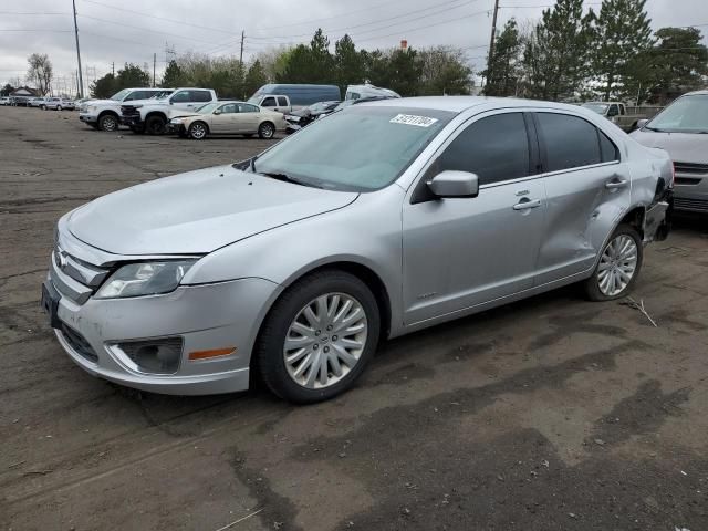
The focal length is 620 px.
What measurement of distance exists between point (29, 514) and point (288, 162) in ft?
8.40

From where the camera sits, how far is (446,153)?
3.76m

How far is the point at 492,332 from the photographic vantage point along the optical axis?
4.45 meters

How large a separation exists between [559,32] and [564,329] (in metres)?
50.2

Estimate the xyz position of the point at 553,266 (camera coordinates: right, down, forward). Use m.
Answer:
(1.45, 0.00, 4.47)

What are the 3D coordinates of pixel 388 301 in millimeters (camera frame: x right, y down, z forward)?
(200, 206, 3535)

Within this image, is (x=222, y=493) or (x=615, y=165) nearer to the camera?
(x=222, y=493)

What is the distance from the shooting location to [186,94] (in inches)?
1013

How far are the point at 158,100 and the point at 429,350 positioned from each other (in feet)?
80.3

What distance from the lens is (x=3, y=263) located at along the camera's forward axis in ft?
18.8

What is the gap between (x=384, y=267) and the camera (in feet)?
11.2

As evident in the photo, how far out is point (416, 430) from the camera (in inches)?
123

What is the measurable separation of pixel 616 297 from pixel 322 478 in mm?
3486

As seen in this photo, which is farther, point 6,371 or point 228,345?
point 6,371

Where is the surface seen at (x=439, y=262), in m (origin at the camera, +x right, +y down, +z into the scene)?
(0.51, -0.02, 3.69)

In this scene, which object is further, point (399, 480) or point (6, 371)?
point (6, 371)

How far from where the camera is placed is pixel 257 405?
334cm

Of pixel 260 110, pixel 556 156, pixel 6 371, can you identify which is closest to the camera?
pixel 6 371

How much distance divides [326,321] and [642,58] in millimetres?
59111

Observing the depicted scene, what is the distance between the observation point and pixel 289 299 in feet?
10.1

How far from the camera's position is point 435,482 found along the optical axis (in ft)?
8.95

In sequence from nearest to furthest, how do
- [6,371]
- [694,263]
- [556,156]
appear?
[6,371] < [556,156] < [694,263]

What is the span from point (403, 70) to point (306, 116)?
32372 mm
